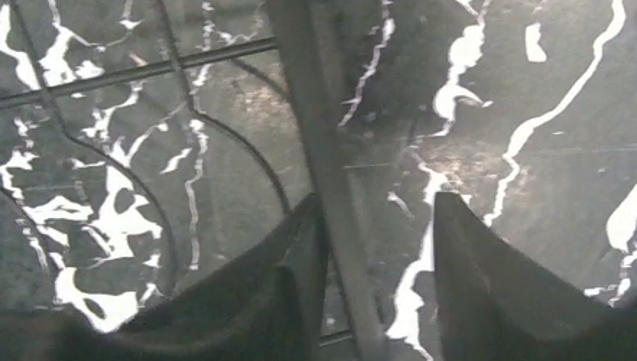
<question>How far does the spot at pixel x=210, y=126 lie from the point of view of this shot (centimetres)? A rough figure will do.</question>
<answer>About 19 cm.</answer>
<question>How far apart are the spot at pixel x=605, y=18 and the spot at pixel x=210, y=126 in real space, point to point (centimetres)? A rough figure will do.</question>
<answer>About 12 cm.</answer>
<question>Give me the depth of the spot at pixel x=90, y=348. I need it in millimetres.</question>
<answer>About 45 mm.</answer>
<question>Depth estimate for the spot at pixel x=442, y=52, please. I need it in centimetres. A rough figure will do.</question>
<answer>About 18 cm.</answer>
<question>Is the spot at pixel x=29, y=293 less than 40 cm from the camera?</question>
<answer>Yes.</answer>
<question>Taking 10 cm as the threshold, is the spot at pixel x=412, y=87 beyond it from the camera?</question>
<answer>Yes.</answer>
